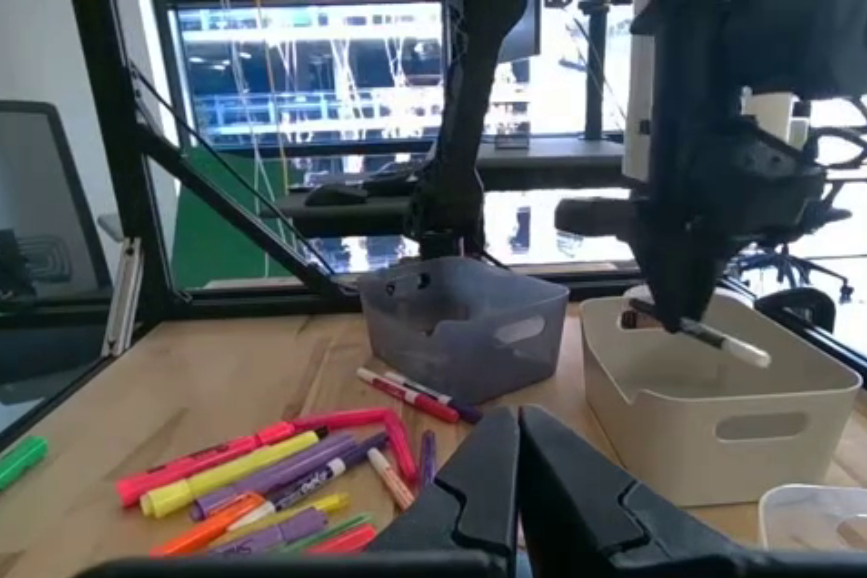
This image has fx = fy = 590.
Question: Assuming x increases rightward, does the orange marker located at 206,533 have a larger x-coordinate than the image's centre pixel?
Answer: no

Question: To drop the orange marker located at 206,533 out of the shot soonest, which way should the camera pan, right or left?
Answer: right

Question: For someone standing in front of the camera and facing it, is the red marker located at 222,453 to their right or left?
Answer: right

